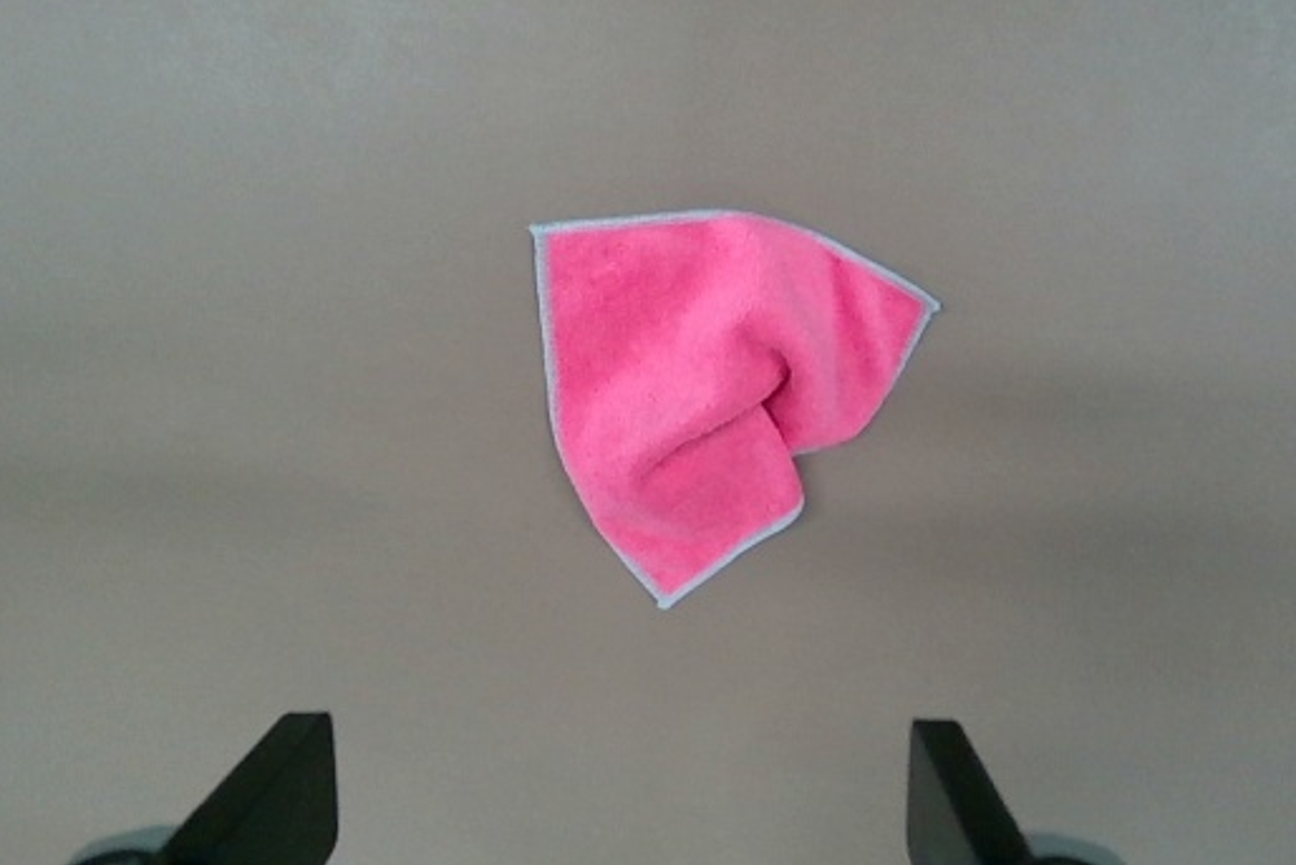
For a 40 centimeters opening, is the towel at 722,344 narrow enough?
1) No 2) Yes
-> 2)
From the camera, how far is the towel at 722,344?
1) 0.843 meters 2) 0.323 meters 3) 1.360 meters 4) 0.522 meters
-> 4)
